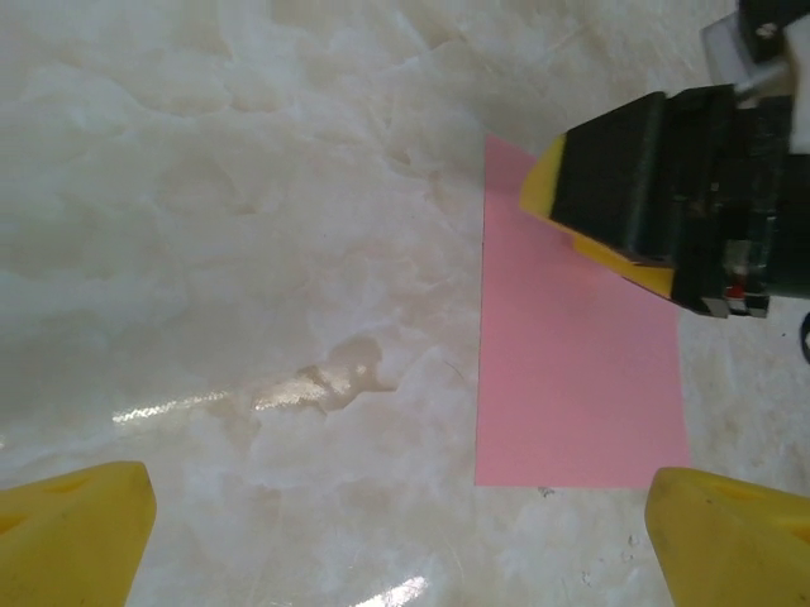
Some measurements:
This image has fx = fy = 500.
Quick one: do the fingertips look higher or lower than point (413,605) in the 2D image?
The fingertips are higher in the 2D image.
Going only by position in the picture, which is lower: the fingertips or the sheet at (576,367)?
The fingertips are lower in the picture.
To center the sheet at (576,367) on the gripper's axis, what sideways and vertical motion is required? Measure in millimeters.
The gripper should go 101 mm right and 85 mm down.
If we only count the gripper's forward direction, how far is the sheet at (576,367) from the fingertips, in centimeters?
Roughly 17.4 cm.
